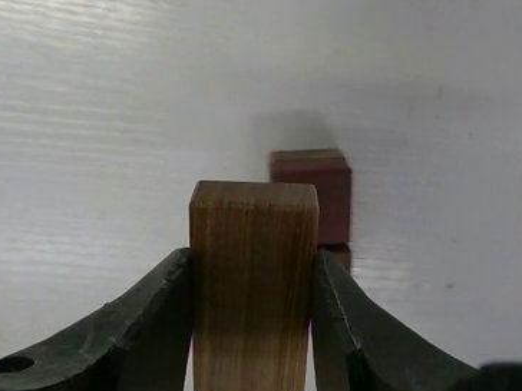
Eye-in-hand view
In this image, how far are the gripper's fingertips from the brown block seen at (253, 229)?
16 mm.

